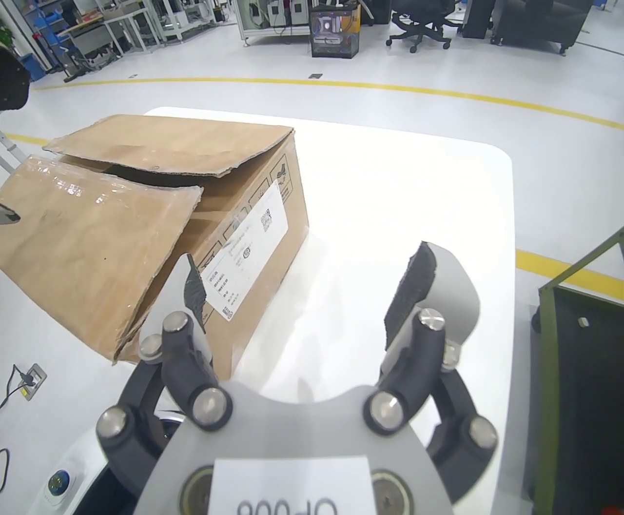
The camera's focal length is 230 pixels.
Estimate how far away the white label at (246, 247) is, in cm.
23.2
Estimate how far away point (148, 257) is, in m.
0.160
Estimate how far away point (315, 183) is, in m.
0.429
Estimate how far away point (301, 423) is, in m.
0.057
